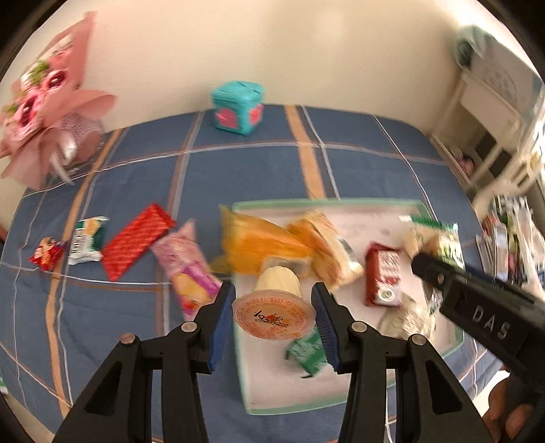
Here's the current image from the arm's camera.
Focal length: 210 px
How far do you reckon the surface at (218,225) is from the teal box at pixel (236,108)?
The segment joining the surface at (218,225) and the teal box at pixel (236,108) has a length of 0.210 m.
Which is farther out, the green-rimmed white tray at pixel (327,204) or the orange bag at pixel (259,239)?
Between the green-rimmed white tray at pixel (327,204) and the orange bag at pixel (259,239), the more distant from the lens is the green-rimmed white tray.
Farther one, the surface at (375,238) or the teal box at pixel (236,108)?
Of the surface at (375,238) and the teal box at pixel (236,108), the one sitting further away is the teal box at pixel (236,108).
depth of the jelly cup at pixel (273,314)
The jelly cup at pixel (273,314) lies at roughly 0.109 m from the camera.
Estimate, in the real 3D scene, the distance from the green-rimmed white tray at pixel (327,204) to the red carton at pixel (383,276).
Straight-line distance, the green-rimmed white tray at pixel (327,204) to the red carton at pixel (383,276): 0.116 m.
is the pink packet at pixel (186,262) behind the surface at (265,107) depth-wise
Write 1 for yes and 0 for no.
0
